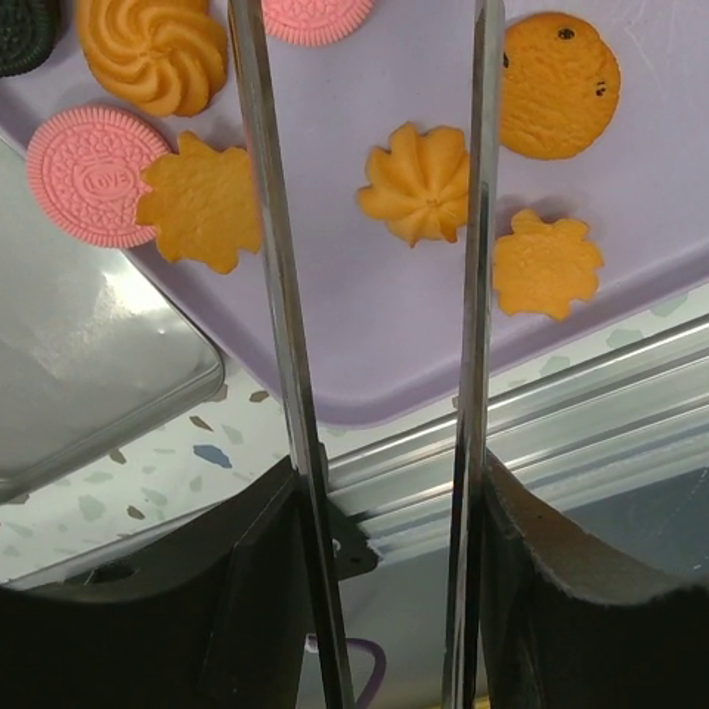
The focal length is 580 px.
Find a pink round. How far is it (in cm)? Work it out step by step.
Location: (87, 175)
Edges: (83, 239), (108, 107)
Apparent span = sqrt((108 - 83)^2 + (239 - 107)^2) = 134 px
Actual span: about 4.2 cm
Depth = focal length * actual span / apparent span = 580 * 4.2 / 134 = 18.2 cm
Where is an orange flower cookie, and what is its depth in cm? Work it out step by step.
Location: (417, 185)
Edges: (412, 124), (412, 245)
Apparent span = 245 - 124 = 121 px
Actual span: about 3.9 cm
Depth = focal length * actual span / apparent span = 580 * 3.9 / 121 = 18.7 cm
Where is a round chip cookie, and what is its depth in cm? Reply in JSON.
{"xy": [557, 86], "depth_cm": 17.0}
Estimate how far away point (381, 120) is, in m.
0.182
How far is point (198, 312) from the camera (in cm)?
21.9
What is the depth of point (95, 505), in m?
0.316
